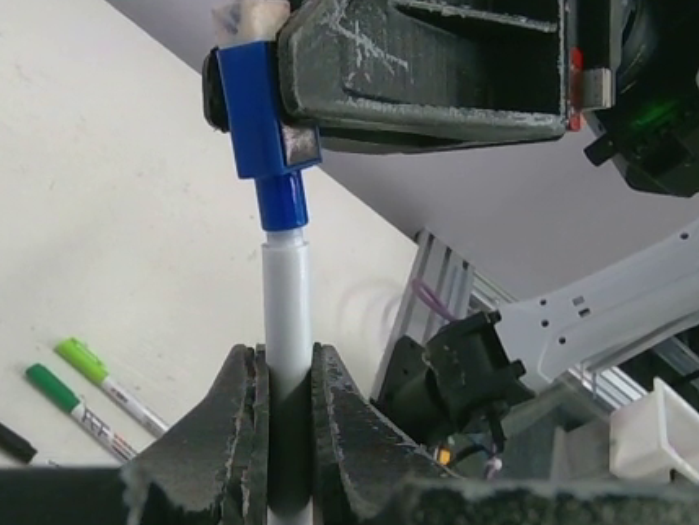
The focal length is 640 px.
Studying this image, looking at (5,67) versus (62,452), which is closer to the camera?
(62,452)

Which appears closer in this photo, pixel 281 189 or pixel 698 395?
pixel 281 189

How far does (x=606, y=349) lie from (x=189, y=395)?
321 mm

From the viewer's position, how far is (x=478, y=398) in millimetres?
512

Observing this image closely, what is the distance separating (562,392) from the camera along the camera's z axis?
849 millimetres

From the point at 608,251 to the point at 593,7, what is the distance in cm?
69.7

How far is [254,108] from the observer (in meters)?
0.11

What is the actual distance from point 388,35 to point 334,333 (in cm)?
52.0

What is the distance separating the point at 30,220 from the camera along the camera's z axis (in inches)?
19.48

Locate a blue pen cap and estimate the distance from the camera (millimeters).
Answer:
[259, 129], 108 millimeters

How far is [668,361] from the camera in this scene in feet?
7.77

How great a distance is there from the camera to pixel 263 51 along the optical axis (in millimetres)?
104

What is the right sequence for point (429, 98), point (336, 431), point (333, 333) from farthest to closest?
point (333, 333)
point (429, 98)
point (336, 431)

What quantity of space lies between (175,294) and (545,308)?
0.30 meters

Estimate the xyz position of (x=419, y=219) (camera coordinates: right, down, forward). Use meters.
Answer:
(0.089, -0.056, 0.847)

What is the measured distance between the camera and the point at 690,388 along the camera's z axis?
2.29 m

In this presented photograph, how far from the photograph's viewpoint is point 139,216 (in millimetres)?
567

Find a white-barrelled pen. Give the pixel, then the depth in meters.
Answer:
[287,325], 0.119 meters

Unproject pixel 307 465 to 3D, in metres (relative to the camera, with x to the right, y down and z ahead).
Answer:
(-0.008, 0.039, 0.122)
